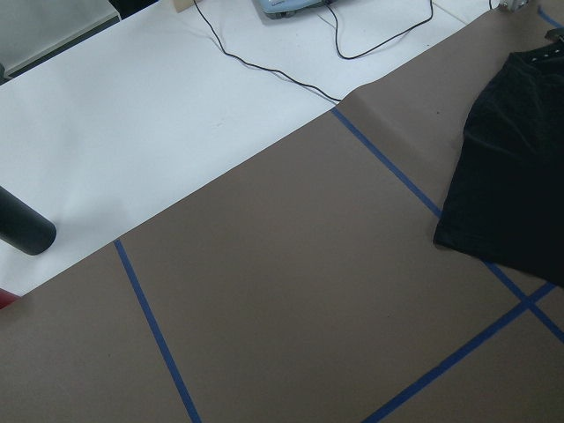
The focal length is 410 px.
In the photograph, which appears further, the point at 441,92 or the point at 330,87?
the point at 330,87

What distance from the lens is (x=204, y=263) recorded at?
1.915 ft

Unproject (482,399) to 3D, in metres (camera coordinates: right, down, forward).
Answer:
(0.220, 0.204, 0.449)

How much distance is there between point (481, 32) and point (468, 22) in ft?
0.670

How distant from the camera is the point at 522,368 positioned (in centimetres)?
45.6

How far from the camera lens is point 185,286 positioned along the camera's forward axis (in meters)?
0.571

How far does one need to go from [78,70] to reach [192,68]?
0.301m

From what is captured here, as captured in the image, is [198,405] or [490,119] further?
[490,119]

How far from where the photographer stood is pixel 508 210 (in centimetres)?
54.5

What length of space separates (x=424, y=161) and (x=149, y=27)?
31.84 inches

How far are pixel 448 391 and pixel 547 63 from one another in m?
0.535

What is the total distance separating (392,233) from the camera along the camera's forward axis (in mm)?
559

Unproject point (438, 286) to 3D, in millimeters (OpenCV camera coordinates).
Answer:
(196, 92, 515)

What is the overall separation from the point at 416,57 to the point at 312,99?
22.1 centimetres

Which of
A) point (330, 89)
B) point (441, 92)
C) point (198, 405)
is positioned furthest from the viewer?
point (330, 89)

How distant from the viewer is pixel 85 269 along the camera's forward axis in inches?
24.05

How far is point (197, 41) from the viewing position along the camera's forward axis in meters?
0.989

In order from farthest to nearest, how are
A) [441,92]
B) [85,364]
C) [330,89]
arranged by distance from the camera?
1. [330,89]
2. [441,92]
3. [85,364]

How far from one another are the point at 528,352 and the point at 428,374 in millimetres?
114

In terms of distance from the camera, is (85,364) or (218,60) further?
(218,60)

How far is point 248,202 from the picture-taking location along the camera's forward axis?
62.0cm

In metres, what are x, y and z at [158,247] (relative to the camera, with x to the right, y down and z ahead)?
(-0.184, 0.049, 0.609)

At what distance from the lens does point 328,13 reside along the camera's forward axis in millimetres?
962
